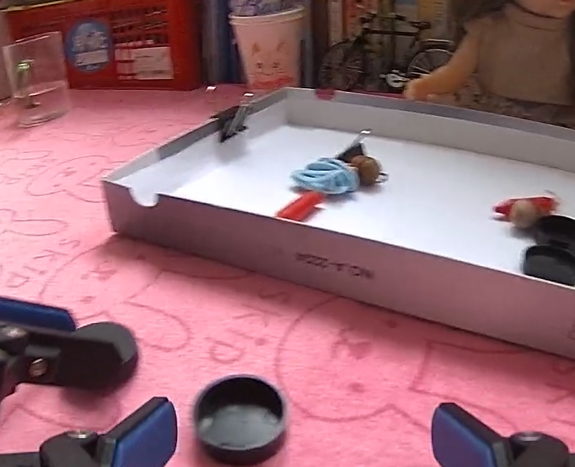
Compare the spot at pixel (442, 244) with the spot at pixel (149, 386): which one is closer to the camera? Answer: The spot at pixel (149, 386) is closest.
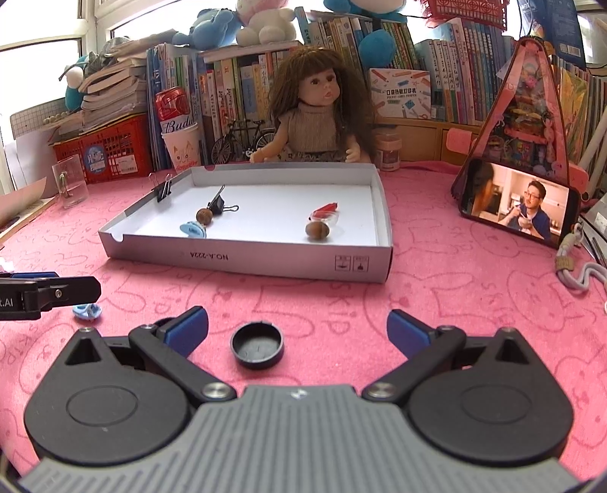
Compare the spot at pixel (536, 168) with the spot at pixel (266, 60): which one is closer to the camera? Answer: The spot at pixel (536, 168) is closest.
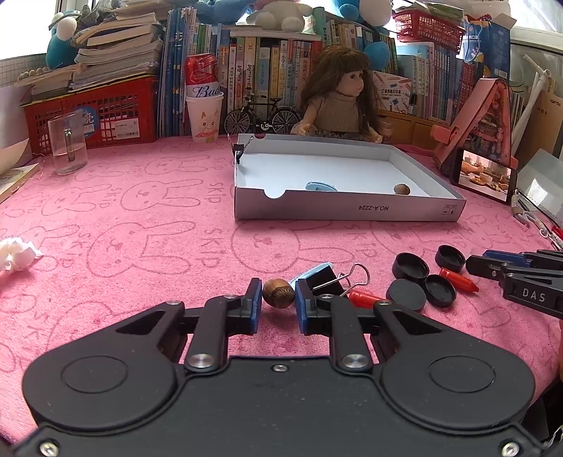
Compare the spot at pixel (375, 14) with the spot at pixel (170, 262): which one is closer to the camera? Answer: The spot at pixel (170, 262) is closest.
